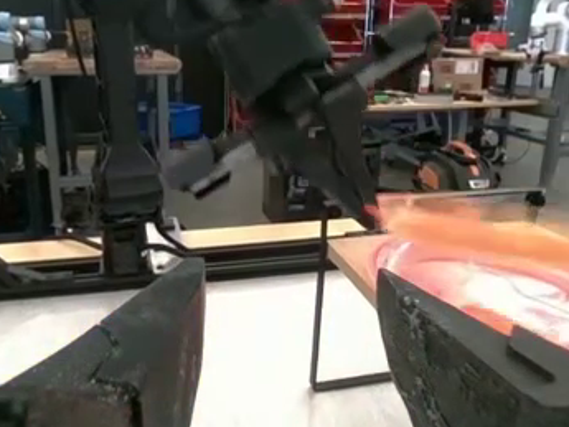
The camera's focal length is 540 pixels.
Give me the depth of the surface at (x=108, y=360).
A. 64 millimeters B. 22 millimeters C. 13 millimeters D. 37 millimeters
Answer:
A
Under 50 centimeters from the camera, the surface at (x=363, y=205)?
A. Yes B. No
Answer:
A
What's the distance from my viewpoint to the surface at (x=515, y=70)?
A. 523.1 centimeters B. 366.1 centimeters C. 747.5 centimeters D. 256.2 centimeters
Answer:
B
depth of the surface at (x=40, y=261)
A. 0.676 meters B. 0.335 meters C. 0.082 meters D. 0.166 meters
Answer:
A
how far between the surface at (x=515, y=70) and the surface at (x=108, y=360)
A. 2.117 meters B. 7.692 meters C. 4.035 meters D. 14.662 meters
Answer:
C
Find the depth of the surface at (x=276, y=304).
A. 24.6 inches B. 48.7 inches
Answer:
A
